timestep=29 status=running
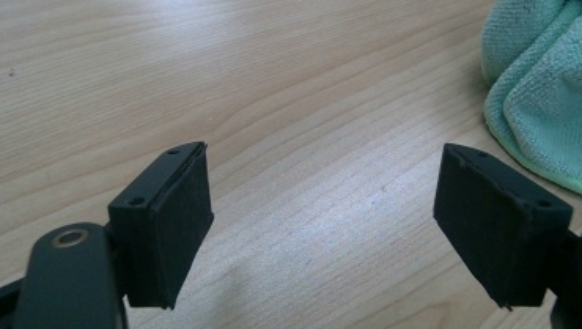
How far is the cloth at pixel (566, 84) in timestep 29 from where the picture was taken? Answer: Around 146 mm
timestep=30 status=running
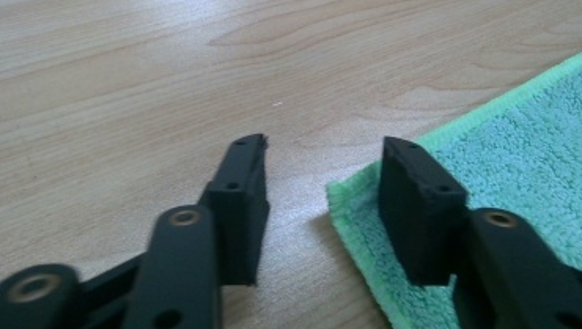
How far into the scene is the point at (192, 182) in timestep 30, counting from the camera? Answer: Around 110 mm
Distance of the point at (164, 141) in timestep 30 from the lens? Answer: Around 115 mm
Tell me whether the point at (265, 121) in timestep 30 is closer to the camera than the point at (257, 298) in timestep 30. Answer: No
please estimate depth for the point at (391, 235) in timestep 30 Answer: Around 89 mm
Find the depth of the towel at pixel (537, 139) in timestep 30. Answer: Around 121 mm
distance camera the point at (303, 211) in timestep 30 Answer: Around 110 mm
